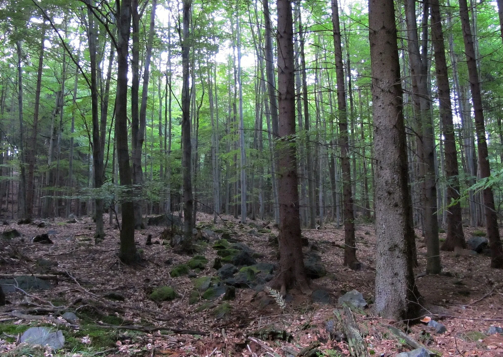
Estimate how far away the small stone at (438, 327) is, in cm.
368.4
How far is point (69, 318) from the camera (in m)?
4.10
